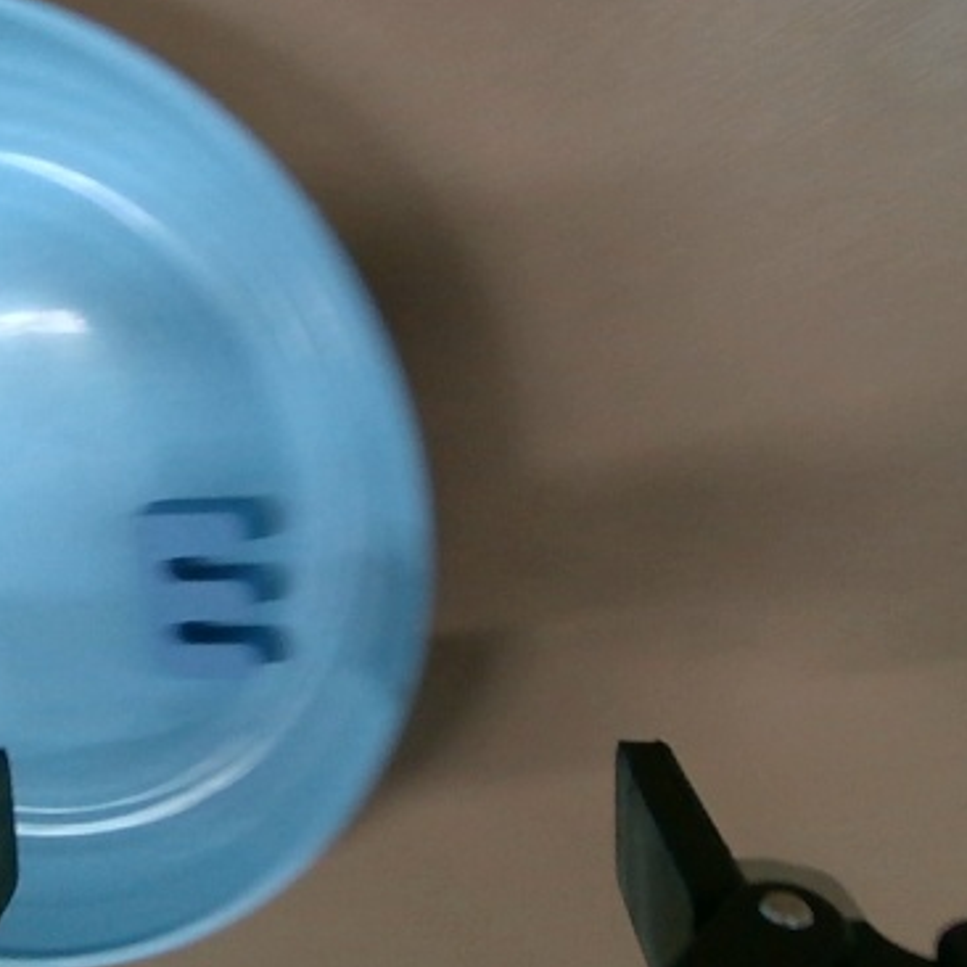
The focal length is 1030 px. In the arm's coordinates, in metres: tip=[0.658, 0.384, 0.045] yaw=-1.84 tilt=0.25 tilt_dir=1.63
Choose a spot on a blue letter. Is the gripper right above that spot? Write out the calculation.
Blue letter: pixel (217, 574)
Going straight down, the gripper lands at: (370, 662)
Offset right in the image ≈ -0.031 m
Offset up in the image ≈ 0.014 m
Image right, in the arm's axes = (cos(yaw), sin(yaw)) = (cos(-1.84), sin(-1.84)) = (-0.266, -0.964)
Image up, in the arm's axes = (-sin(yaw), cos(yaw)) = (0.964, -0.266)
Move = offset right · image right + offset up · image up = -0.031 · (-0.266, -0.964) + 0.014 · (0.964, -0.266) = (0.022, 0.026) m
Goal = tip + move = (0.658, 0.384) + (0.022, 0.026) = (0.680, 0.410) m
Length of the move = √(0.022² + 0.026²) = 0.034 m
Lined up (within 0.02 m)? 0.034 ≥ 0.02, so no
